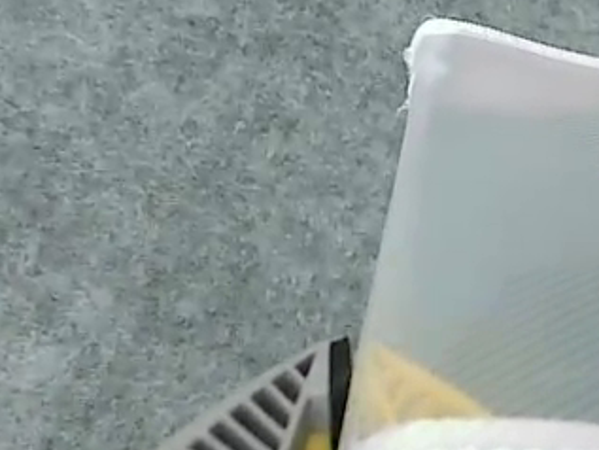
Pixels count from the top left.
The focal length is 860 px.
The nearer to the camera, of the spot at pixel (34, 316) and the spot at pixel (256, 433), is the spot at pixel (256, 433).
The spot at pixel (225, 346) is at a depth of 0.240 m.
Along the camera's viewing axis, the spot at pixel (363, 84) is 0.258 m out.
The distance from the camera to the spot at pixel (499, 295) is 0.176 m.
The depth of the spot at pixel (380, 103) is 0.253 m.
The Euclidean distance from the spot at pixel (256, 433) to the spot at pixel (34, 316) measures 0.167 m.
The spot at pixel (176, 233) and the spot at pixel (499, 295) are 0.103 m apart.
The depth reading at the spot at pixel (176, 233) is 0.245 m.
